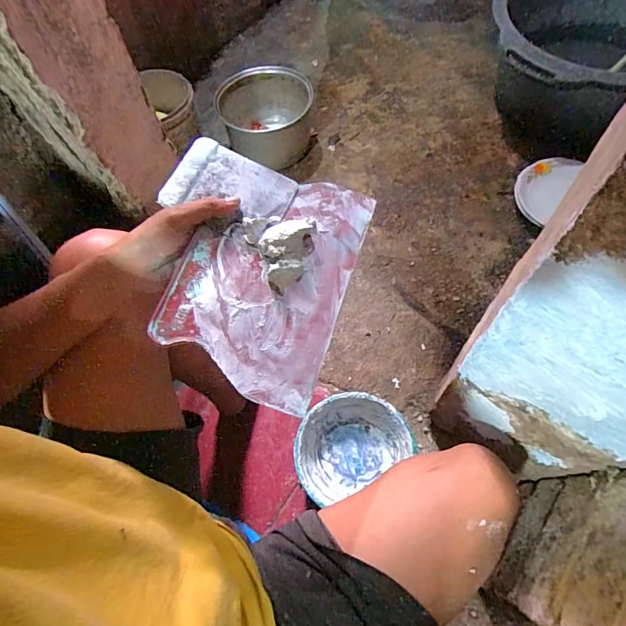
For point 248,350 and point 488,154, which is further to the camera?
point 488,154

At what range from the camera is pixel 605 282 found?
228 mm

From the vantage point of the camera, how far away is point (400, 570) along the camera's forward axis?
0.424 meters

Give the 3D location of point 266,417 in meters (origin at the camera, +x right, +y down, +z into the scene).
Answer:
(-0.090, 0.202, 0.795)

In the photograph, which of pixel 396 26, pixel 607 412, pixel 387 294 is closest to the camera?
pixel 607 412

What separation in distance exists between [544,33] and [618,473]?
3.477 ft

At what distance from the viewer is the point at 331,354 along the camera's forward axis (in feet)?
2.732

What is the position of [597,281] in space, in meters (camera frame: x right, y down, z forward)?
(0.159, -0.017, 0.232)

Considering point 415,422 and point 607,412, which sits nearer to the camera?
point 607,412

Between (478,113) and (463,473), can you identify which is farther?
(478,113)

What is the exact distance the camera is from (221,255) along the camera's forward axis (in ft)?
1.181

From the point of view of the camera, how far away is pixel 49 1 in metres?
0.524

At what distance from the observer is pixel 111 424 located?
449mm

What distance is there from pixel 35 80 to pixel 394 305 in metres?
0.711

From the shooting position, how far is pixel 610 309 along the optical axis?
242 millimetres

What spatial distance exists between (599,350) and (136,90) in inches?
29.80

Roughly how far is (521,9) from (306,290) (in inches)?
42.65

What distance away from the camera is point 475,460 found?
1.580 ft

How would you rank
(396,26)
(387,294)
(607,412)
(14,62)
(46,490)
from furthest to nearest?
1. (396,26)
2. (387,294)
3. (14,62)
4. (607,412)
5. (46,490)

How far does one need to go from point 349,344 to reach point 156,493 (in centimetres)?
51.8

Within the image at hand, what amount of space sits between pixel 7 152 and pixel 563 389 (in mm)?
979

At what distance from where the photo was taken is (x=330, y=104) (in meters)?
1.204

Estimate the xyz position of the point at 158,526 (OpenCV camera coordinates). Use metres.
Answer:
(-0.131, 0.181, 0.351)
